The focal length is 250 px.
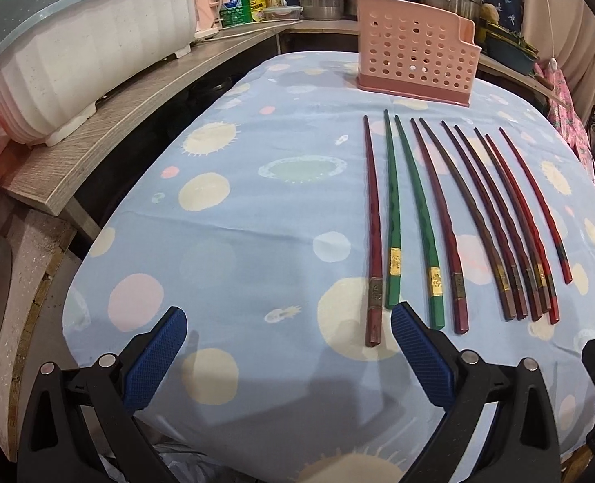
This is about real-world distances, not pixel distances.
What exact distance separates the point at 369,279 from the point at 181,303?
0.389ft

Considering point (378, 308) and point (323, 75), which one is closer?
point (378, 308)

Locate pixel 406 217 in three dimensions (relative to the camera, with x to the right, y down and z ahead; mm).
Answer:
(81, -17, 173)

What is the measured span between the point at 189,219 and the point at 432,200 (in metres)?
0.196

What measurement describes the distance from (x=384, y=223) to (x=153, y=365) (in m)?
0.161

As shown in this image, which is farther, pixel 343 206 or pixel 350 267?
pixel 343 206

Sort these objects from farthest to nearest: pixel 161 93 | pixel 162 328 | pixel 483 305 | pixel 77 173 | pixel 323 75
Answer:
pixel 323 75 → pixel 161 93 → pixel 77 173 → pixel 483 305 → pixel 162 328

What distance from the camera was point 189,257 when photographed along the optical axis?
16.6 centimetres

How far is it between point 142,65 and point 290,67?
264 mm

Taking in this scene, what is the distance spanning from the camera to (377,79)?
0.954 feet

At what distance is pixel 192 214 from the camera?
0.618ft

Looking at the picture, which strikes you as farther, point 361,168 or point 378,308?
point 361,168

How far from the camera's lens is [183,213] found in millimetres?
190

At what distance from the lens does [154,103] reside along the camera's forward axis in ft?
0.719

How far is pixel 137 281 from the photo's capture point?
0.511 feet

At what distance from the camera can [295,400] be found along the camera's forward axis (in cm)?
11.1

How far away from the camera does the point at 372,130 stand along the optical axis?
239 mm

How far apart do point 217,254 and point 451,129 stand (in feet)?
0.957

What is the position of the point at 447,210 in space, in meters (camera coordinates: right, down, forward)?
(0.118, -0.023, 0.171)

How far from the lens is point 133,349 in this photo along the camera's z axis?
70mm

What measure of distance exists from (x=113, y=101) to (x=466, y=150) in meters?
0.456

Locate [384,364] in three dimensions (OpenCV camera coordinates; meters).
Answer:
(0.047, 0.066, 0.118)

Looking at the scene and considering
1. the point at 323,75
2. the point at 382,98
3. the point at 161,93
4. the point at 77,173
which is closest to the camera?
the point at 77,173
